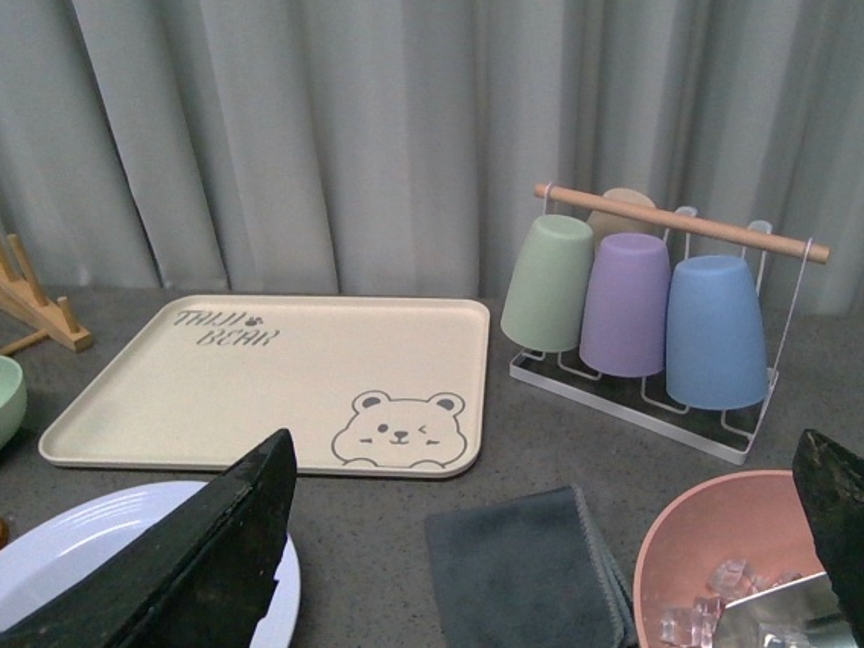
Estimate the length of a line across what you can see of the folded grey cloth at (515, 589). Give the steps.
Real size: about 12.2 cm
Edges: (437, 606), (617, 568)
Size in pixels = sqrt((617 - 437)^2 + (606 - 568)^2) = 184 px
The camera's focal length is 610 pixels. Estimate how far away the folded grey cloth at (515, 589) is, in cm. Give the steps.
Distance = focal length * real size / size in pixels = 610 * 12.2 / 184 = 40.4 cm
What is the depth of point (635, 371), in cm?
50.5
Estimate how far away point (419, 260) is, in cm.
72.8
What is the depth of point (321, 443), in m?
0.53
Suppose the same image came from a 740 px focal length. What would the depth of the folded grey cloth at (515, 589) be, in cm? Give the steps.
Distance = focal length * real size / size in pixels = 740 * 12.2 / 184 = 49.1 cm
